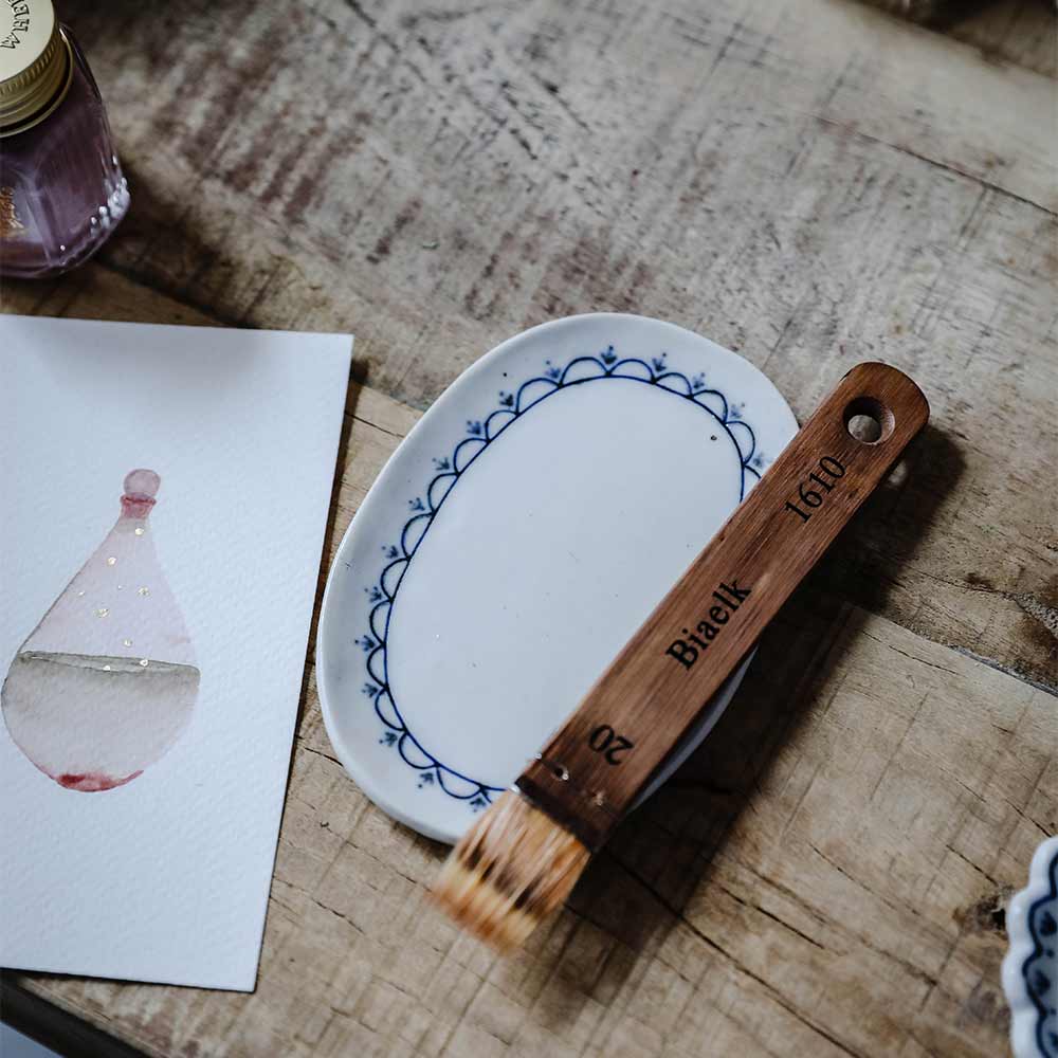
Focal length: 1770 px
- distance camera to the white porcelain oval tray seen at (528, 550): 40.9 centimetres.
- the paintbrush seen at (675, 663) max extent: 15.2 centimetres.
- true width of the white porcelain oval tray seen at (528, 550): 9.5 centimetres.
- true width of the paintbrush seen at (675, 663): 2.1 centimetres.
